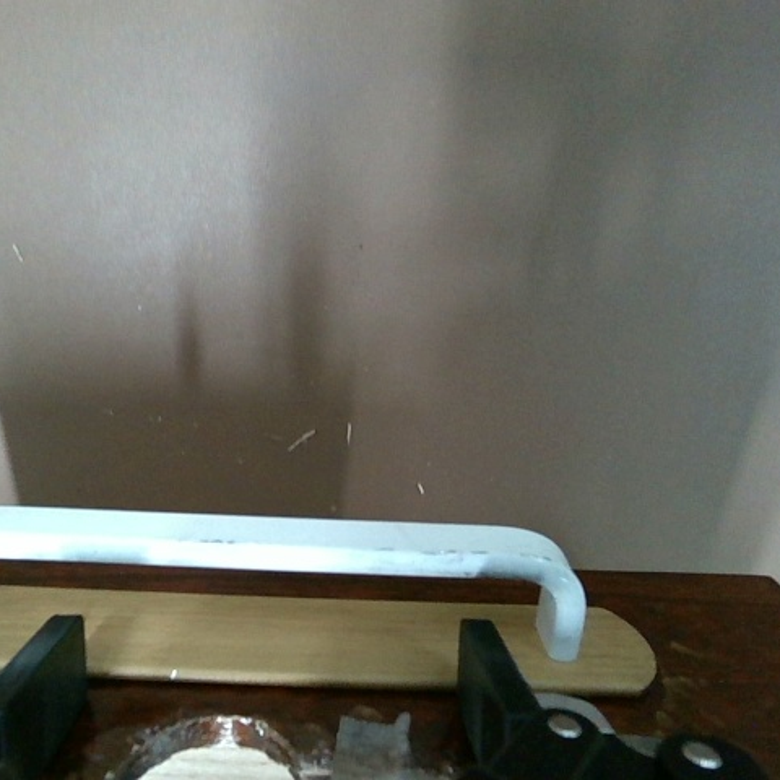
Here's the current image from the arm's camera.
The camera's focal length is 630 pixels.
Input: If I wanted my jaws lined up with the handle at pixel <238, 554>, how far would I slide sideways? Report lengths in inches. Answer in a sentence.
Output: The TCP must translate sideways to align with the handle at pixel <238, 554>, by 0.3in to the left.
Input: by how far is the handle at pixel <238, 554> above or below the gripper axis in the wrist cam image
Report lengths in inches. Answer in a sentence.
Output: The up/down offset of the handle at pixel <238, 554> from the tool axis, in the end effector's frame, is 1.1in up.
